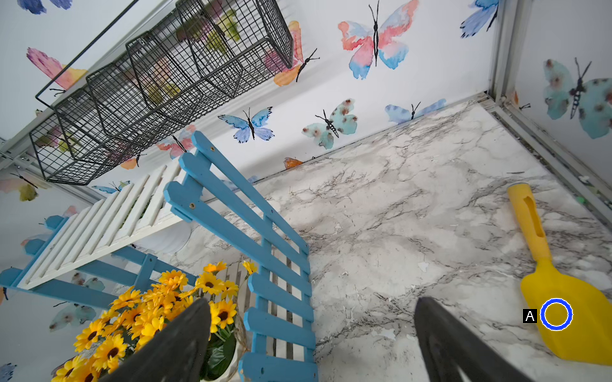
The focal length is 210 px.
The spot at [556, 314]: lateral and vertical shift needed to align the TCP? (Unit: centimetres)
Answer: Right 26.7 centimeters, down 12.8 centimeters
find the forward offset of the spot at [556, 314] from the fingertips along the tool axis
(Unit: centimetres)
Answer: ~9.0 centimeters
